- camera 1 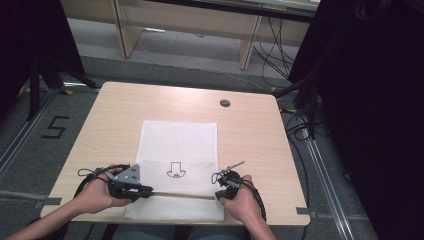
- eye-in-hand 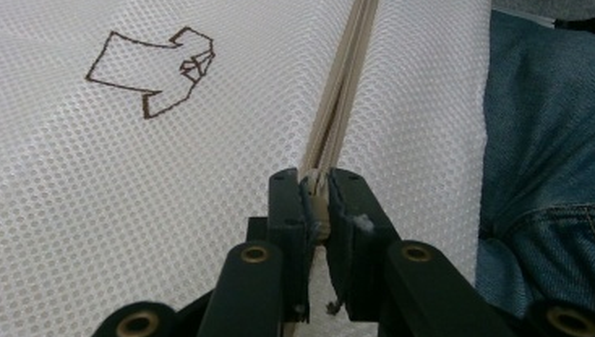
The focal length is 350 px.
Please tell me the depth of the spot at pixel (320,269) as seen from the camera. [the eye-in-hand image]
12.4 cm
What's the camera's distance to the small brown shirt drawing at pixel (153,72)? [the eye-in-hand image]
18.3 cm
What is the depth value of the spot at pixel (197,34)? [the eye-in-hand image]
20.0 cm
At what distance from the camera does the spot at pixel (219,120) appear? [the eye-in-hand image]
17.4 cm
